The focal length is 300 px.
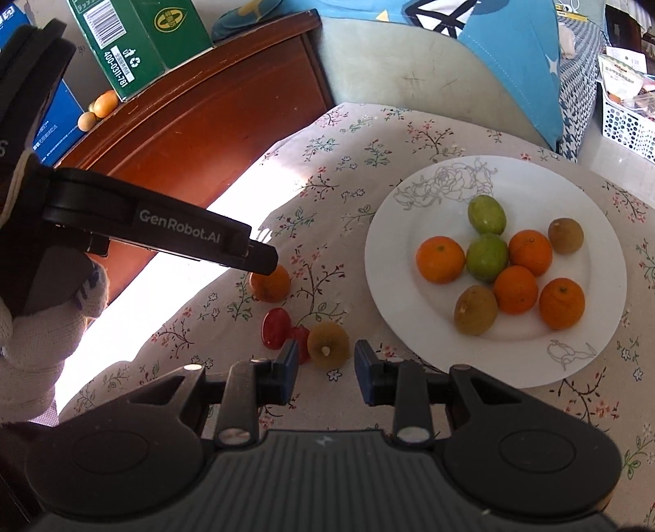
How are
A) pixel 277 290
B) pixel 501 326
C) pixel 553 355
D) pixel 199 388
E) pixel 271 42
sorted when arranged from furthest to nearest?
pixel 271 42
pixel 277 290
pixel 501 326
pixel 553 355
pixel 199 388

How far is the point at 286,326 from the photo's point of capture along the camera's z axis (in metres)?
0.212

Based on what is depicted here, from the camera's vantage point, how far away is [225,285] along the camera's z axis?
27.2 cm

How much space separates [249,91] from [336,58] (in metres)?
0.136

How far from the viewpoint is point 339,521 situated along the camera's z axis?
0.035m

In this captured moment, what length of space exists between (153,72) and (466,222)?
1.092 feet

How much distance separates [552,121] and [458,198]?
15.7cm

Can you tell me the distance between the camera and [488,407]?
0.201 feet

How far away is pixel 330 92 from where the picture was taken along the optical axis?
16.31 inches

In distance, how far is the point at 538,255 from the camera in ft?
0.519

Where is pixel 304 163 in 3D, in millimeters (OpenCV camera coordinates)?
(-22, -132, 343)

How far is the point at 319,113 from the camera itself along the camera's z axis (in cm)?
41.7

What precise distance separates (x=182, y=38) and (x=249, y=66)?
0.103m

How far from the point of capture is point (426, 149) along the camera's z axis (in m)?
0.288

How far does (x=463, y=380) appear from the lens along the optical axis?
0.076 metres

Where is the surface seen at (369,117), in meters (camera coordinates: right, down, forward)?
(0.061, -0.205, 0.356)

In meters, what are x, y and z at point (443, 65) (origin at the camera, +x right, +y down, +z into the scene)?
(0.132, -0.228, 0.256)

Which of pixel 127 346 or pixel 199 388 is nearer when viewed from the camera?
pixel 199 388

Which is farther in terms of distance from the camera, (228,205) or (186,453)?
(228,205)

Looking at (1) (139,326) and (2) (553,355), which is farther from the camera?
(1) (139,326)

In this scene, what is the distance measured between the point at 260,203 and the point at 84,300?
23.5 centimetres

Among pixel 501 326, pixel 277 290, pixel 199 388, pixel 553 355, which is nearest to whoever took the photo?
pixel 199 388

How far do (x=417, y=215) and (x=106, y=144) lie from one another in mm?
311
